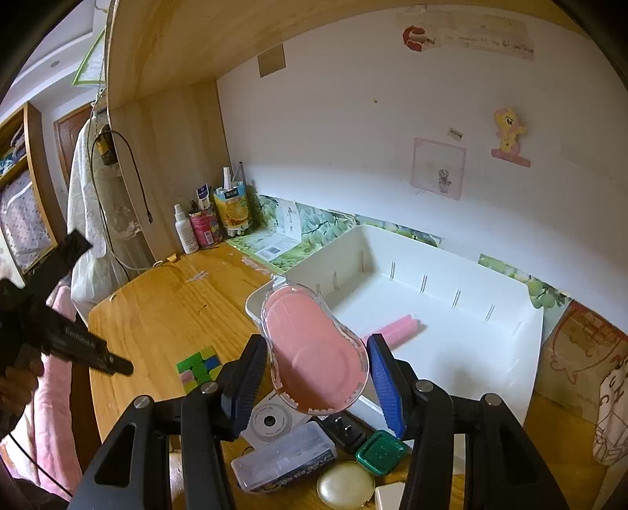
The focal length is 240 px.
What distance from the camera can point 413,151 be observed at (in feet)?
0.88

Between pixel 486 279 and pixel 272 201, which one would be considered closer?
pixel 486 279

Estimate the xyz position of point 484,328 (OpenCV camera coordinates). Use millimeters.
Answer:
(246, 77, 291)

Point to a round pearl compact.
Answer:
(345, 487)

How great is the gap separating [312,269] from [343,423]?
20.9 cm

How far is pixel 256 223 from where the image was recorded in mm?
642

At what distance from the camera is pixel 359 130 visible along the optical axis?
0.30 meters

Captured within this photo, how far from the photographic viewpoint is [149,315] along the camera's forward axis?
0.40 m

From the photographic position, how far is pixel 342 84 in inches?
10.79

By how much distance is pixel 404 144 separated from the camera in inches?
10.70

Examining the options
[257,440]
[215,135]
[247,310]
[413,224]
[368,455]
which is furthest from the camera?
[215,135]

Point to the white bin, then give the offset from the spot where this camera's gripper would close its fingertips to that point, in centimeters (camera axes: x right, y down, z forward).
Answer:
(451, 353), offset (17.6, 6.6, 14.5)

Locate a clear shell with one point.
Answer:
[314,353]

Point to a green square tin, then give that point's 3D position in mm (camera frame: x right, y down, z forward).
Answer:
(381, 451), at (55, 151, 164)

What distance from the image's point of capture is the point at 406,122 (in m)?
0.25

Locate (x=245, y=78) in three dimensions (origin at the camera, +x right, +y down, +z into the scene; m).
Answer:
(-0.159, -0.439, 0.385)

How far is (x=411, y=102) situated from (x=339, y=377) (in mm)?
312

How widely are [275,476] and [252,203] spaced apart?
2.007 ft

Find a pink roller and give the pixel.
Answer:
(397, 328)

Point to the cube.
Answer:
(198, 369)

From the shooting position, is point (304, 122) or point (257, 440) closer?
point (257, 440)

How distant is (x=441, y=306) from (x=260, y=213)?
1.608 feet

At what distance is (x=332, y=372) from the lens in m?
0.10
